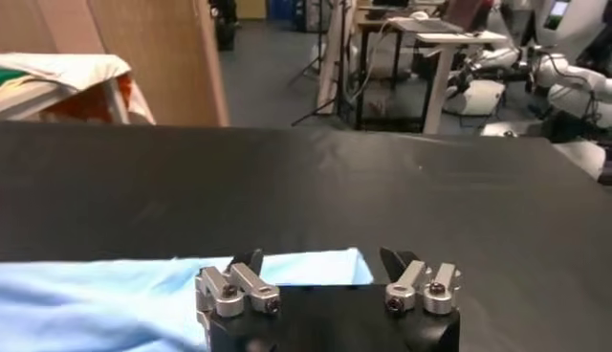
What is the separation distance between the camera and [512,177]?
17.74 inches

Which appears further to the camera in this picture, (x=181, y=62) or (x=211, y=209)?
(x=181, y=62)

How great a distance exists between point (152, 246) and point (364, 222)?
245 mm

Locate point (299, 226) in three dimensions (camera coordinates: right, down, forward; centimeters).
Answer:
(-1.0, 5.3, 37.3)

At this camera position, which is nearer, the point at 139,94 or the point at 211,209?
the point at 211,209

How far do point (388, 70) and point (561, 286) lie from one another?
11.573 ft

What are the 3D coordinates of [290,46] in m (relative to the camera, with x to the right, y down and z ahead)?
(-0.267, -2.019, 4.702)

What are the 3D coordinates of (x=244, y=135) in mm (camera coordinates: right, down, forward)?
(-115, -82, 566)

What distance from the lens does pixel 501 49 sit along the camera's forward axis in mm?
1665

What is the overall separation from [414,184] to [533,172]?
0.608ft

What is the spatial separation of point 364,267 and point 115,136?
51.1 centimetres

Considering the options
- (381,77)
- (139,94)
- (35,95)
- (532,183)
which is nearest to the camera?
(532,183)

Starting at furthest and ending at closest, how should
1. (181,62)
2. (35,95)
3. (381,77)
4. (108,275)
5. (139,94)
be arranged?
(381,77), (181,62), (139,94), (35,95), (108,275)

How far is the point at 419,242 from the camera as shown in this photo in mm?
349

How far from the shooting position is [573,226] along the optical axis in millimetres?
367

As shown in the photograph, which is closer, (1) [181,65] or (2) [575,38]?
(2) [575,38]

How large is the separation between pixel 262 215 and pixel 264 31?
6.057 m

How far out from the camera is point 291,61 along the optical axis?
13.206 ft

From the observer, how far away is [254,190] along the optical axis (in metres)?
0.432

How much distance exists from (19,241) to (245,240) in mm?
263

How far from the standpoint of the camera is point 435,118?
1628 millimetres

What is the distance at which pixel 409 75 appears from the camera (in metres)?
3.511

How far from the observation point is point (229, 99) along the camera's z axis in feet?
9.947
